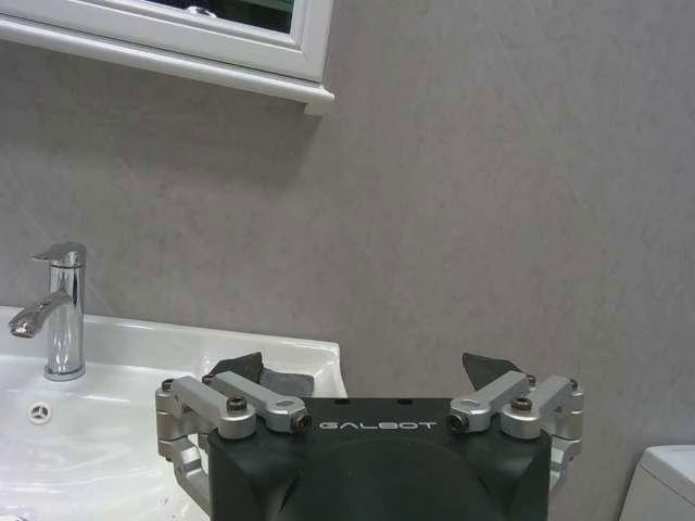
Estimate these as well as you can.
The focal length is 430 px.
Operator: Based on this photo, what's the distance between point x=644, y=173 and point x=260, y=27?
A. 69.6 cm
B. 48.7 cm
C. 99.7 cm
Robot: A.
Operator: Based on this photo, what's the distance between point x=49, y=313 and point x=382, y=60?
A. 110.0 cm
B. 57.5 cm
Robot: B.
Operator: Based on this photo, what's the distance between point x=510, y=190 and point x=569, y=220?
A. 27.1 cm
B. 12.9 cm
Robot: B.
